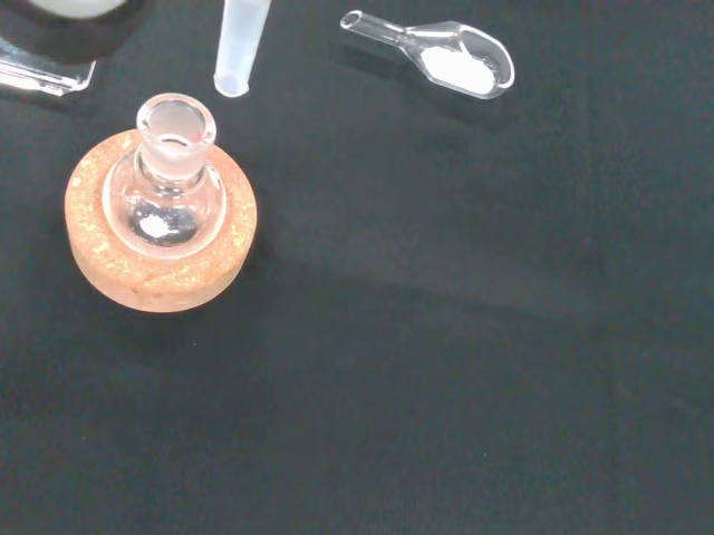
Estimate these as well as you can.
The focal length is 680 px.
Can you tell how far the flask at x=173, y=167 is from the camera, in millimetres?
About 247 millimeters.
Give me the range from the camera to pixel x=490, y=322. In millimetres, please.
About 356 millimeters.
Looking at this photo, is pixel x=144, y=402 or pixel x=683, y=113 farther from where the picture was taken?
I'd go with pixel x=683, y=113.
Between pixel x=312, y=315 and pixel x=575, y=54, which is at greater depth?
Pixel x=575, y=54 is more distant.
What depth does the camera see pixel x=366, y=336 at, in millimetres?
331 millimeters, roughly.
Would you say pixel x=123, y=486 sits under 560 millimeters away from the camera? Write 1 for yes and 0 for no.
1
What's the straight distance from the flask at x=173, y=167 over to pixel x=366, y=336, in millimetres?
About 129 millimeters.
